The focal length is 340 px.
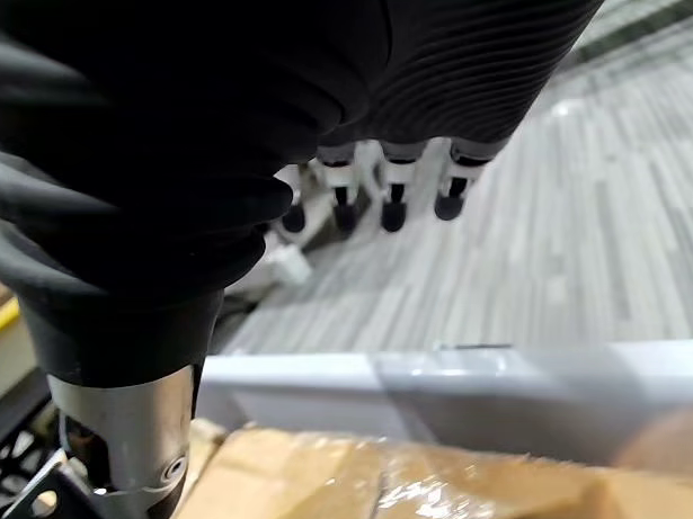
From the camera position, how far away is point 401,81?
0.232 ft

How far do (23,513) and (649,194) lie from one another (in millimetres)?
1126

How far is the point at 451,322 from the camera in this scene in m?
0.850

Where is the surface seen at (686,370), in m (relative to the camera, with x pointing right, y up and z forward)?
(0.088, -0.029, 0.086)

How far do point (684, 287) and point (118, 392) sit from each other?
2.871 ft

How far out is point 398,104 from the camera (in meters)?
0.078

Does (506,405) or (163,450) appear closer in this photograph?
(163,450)

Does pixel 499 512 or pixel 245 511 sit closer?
pixel 499 512

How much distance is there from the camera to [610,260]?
2.484ft

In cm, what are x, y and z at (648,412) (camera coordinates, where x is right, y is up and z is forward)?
(7.9, -4.0, 8.8)

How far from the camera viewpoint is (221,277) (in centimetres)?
6.4

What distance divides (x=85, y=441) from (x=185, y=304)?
0.037 meters

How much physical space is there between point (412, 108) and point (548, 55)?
0.090 feet

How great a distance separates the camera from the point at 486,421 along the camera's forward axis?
11.0cm

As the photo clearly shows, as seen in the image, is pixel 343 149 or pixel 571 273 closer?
pixel 343 149

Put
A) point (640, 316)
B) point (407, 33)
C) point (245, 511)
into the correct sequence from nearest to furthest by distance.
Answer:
1. point (407, 33)
2. point (245, 511)
3. point (640, 316)

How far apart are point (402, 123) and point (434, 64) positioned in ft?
0.060

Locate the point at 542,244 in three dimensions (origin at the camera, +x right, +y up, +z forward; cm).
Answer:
(50.1, 3.7, 88.0)

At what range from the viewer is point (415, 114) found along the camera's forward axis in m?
0.081

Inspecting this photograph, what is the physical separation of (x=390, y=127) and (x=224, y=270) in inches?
2.10

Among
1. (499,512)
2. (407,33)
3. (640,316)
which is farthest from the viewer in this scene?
(640,316)

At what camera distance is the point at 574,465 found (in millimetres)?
93

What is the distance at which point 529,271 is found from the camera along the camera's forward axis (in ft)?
2.768
